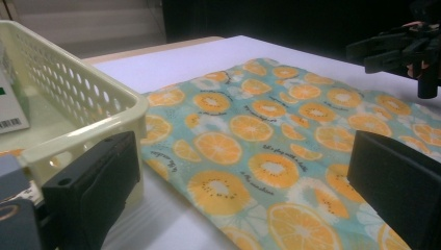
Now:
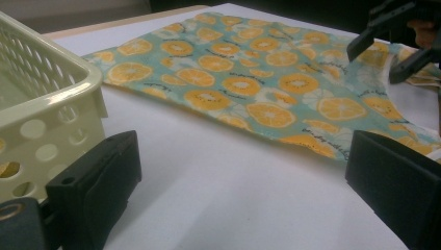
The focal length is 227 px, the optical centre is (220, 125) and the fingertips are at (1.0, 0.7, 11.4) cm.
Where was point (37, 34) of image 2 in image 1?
[80, 60]
